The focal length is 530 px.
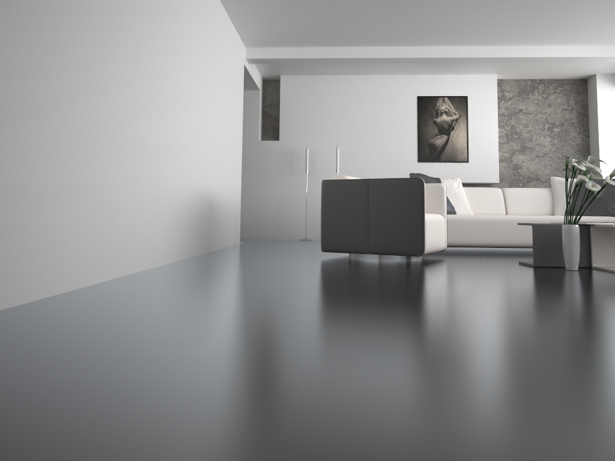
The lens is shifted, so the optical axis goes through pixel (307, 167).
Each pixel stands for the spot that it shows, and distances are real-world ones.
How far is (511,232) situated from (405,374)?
4.54 m

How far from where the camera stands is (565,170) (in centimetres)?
373

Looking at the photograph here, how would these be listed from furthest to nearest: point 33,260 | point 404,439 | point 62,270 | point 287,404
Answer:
point 62,270, point 33,260, point 287,404, point 404,439

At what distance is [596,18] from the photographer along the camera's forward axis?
569cm

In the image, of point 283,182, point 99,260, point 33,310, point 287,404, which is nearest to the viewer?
point 287,404

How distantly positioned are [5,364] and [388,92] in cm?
722

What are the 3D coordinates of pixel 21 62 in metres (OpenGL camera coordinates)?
(-1.08, 0.39, -2.00)

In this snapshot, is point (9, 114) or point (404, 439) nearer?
point (404, 439)

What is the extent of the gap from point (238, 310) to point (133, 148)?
1514 mm

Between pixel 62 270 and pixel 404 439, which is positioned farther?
pixel 62 270

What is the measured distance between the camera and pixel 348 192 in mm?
4396

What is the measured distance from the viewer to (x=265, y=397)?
1.01 m

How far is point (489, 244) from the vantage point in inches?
210

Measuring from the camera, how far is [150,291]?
7.84ft

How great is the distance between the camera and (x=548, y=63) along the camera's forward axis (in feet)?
24.1

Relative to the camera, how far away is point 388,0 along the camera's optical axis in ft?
17.3

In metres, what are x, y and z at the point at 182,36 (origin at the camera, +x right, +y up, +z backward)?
(-0.96, 1.00, -4.04)

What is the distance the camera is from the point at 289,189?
794cm

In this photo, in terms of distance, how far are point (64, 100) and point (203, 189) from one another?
2.45m

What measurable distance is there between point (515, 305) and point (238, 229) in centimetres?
458

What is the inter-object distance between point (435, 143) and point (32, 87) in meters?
6.53

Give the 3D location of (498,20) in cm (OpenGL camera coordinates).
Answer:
(208, 160, -576)

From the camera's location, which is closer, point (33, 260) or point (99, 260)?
point (33, 260)
